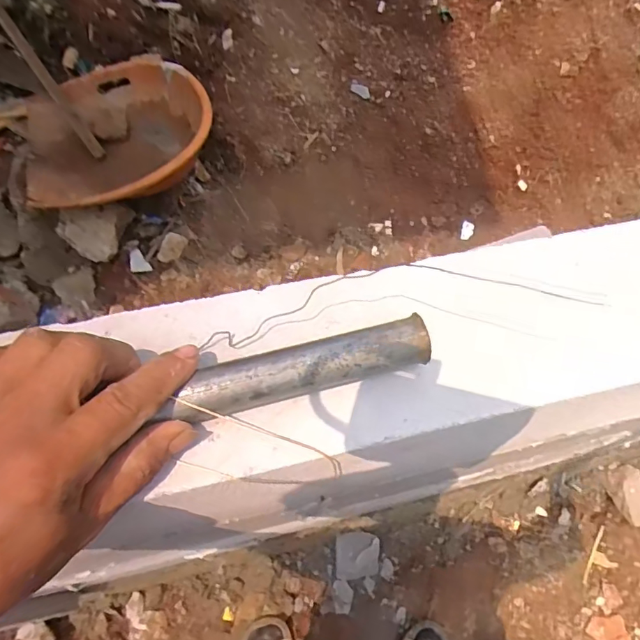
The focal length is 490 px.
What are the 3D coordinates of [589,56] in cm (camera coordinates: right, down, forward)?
(69.9, -68.3, 128.0)

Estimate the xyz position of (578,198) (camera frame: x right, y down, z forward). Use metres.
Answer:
(0.671, -0.316, 1.281)

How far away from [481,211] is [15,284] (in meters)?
1.16

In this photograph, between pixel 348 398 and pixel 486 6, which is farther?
pixel 486 6

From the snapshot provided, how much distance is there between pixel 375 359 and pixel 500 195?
3.881 feet

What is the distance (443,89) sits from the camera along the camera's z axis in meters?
1.29

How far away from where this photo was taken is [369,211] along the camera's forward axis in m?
1.26

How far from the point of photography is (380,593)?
111.8 cm

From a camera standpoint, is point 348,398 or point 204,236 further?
point 204,236

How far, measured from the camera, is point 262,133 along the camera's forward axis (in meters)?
1.28

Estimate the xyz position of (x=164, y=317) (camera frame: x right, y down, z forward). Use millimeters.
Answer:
(-84, -1, 265)

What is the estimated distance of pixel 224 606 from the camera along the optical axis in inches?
42.65

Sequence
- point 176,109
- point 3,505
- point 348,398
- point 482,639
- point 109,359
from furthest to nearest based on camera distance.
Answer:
point 176,109
point 482,639
point 348,398
point 109,359
point 3,505

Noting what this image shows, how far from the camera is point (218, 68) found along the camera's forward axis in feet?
4.35

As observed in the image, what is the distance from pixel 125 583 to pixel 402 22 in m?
1.50

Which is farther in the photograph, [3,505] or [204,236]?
[204,236]

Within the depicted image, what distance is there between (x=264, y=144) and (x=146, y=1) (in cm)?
48.1

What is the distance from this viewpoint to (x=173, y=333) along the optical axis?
0.26 m

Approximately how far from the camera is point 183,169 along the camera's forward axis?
1.13 metres

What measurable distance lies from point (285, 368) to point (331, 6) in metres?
1.39

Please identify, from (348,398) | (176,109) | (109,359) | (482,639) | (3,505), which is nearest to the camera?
(3,505)

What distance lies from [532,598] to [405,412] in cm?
111.3

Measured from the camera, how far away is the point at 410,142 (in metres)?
1.29
